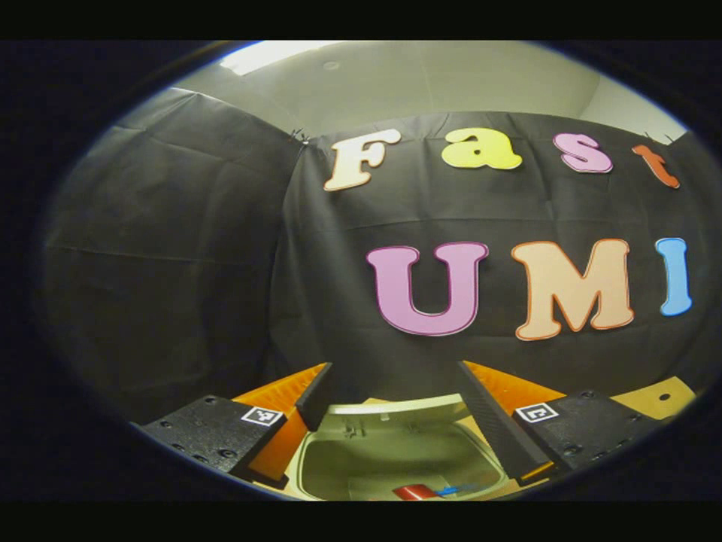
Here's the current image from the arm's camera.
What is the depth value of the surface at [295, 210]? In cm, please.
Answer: 78.7
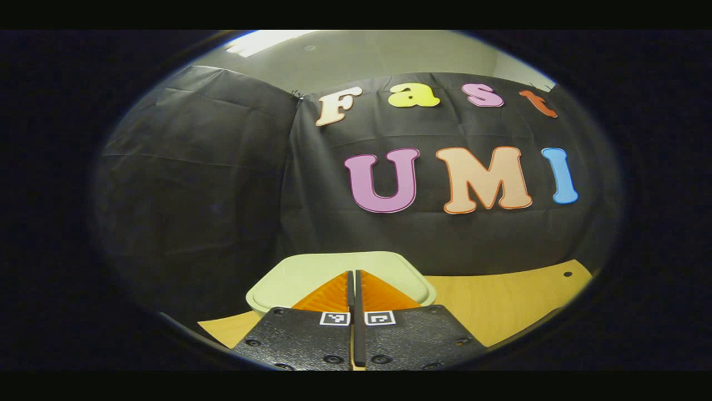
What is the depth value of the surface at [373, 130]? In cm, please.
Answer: 67.8
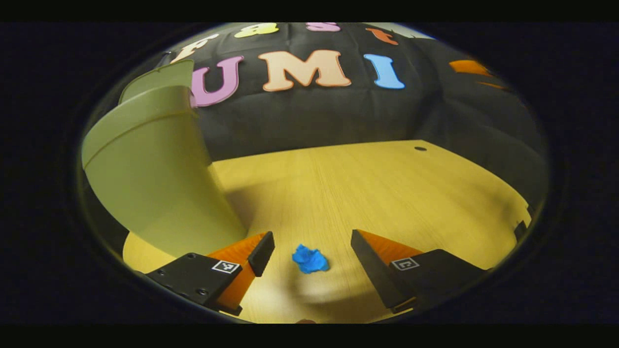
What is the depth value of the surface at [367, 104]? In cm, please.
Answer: 62.0
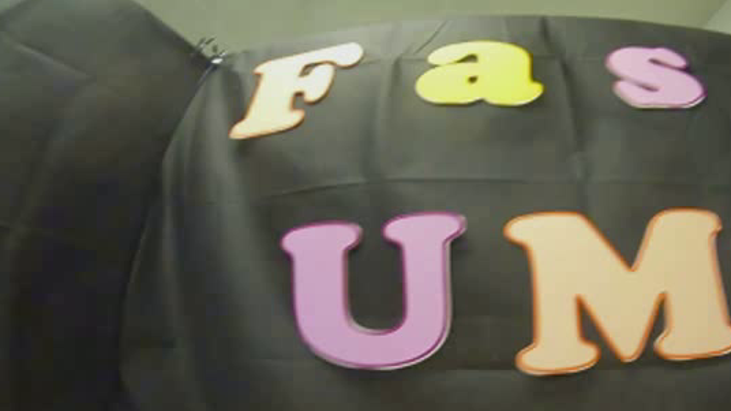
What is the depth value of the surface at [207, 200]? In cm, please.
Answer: 83.8
